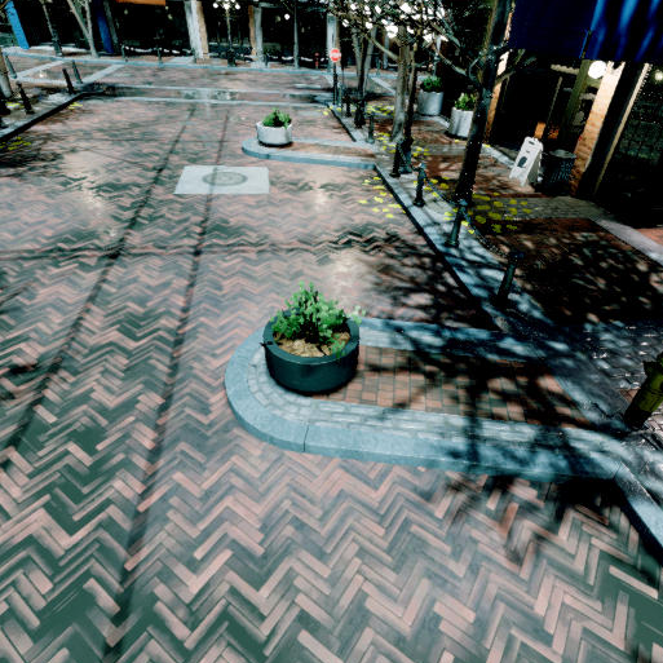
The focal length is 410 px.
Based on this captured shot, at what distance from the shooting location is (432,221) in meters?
8.43

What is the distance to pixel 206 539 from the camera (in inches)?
133

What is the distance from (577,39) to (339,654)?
6.83 m

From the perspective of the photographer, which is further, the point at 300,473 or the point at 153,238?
the point at 153,238

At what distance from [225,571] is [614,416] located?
4.14 meters

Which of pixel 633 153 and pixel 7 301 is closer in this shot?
pixel 7 301

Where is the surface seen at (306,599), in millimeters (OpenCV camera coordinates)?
(-172, 1980, 2999)

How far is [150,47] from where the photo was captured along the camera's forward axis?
31.1m

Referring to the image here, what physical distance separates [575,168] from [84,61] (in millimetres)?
28553

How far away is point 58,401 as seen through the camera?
180 inches

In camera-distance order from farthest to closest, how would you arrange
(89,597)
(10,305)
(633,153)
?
(633,153)
(10,305)
(89,597)

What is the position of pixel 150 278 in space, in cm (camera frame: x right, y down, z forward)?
(-275, -80, 663)

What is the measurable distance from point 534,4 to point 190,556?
7.82 metres

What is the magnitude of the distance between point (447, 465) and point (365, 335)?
2.05 meters

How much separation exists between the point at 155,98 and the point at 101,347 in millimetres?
16884

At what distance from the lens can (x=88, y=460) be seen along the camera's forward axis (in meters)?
3.97

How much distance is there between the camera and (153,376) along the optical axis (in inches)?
192

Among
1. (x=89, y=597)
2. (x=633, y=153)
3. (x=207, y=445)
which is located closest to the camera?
(x=89, y=597)

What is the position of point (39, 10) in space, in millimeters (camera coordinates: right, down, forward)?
(-18561, -20480, 28918)

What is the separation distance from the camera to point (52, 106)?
15396 mm

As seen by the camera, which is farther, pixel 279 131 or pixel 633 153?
pixel 279 131

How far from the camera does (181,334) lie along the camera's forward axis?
18.1 feet

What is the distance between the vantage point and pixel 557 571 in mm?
3117
